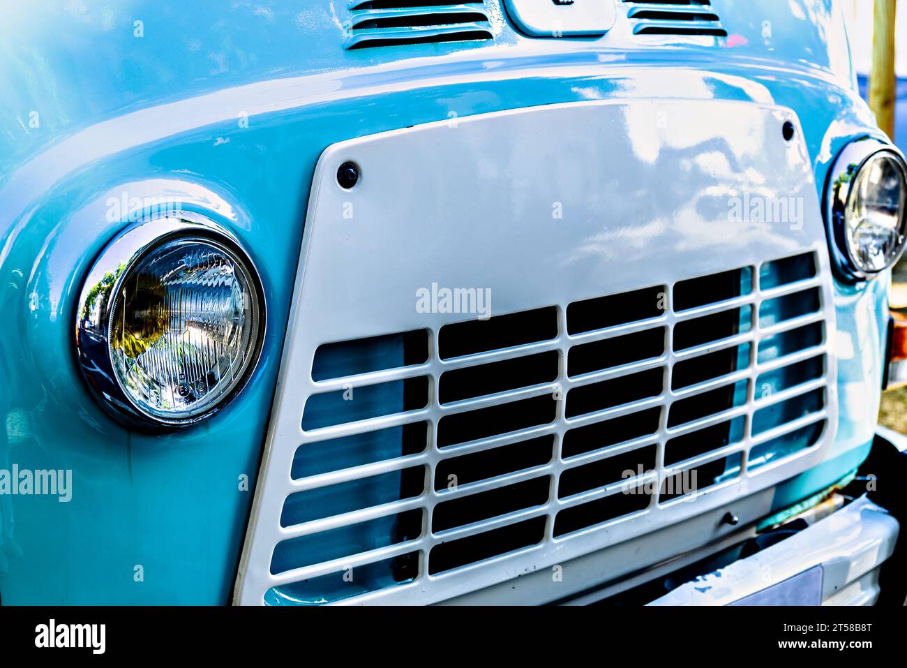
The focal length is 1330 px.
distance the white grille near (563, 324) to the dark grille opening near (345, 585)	33cm
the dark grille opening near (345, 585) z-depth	128cm
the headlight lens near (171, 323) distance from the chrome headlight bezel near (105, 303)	7cm
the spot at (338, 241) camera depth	119cm
